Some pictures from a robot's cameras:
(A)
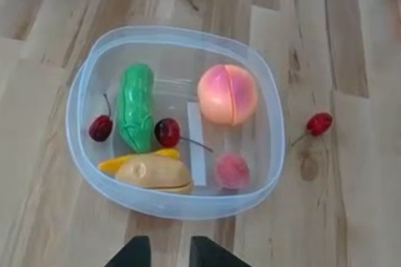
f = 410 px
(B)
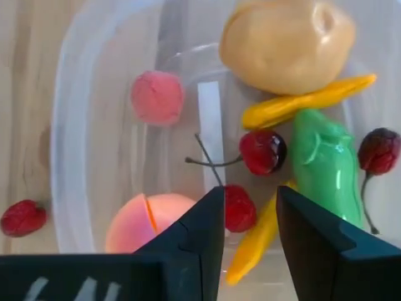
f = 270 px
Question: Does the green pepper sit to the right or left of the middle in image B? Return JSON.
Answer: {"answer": "right"}

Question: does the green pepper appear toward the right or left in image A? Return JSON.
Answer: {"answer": "left"}

